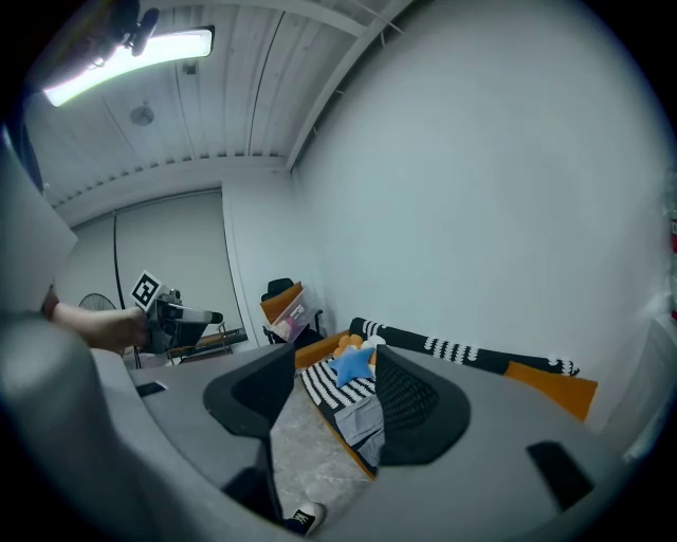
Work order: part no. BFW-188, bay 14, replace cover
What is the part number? The part number is BFW-188.
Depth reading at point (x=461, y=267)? 68.9 cm
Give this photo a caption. A fisheye view from a gripper over a striped bed in a white-walled room.
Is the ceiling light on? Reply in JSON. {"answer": "yes"}
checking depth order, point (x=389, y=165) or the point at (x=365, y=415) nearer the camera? the point at (x=365, y=415)
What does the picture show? A wide-angle view past dark gripper fingers shows a room with white walls, a black-and-white striped bed with a blue star-shaped cushion, and a hand holding a device with a square marker at the left.
